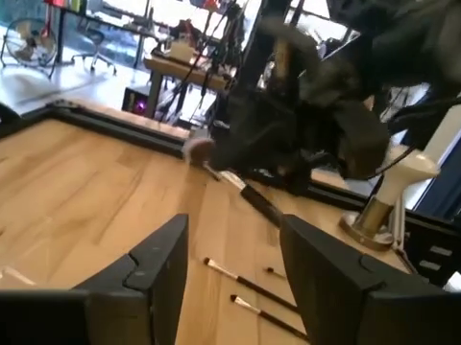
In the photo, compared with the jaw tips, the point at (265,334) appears lower.
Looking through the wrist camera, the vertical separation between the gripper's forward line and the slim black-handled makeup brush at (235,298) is 19.9 cm down.
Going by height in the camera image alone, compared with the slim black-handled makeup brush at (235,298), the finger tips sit higher.
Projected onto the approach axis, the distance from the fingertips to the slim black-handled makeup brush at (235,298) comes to 19.0 cm.
